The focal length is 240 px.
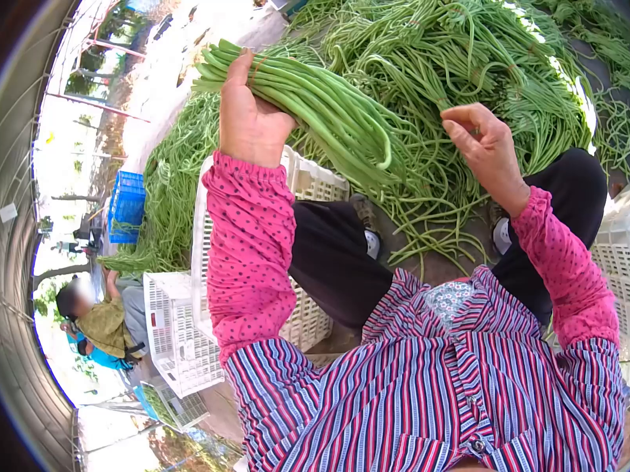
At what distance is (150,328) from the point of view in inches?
43.32

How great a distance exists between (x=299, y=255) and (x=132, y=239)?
2337 millimetres

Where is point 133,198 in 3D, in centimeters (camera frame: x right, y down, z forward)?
(-160.9, -32.5, 166.5)

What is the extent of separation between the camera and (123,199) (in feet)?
5.31

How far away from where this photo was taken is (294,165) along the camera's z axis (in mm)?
538

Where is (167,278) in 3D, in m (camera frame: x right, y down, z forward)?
(-0.792, 0.218, 1.100)

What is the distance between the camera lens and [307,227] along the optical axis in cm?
39.7

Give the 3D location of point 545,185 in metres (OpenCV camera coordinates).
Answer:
(0.356, -0.081, 0.241)

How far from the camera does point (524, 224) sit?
18.6cm

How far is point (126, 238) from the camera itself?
186.4cm

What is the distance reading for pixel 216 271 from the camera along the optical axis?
24.6 centimetres

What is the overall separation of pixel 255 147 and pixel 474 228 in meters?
0.68

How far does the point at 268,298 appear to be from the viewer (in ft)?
0.95

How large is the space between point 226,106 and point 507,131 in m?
0.28

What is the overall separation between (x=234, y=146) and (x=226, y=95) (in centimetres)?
5.1

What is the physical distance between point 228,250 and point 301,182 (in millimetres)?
366

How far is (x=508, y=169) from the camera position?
0.18 m

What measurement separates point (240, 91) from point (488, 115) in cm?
24.8
